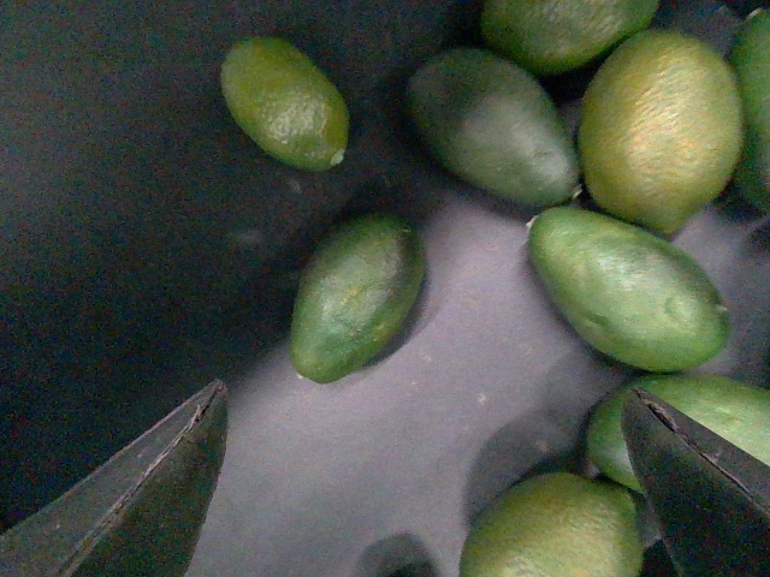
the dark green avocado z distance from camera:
9 inches.
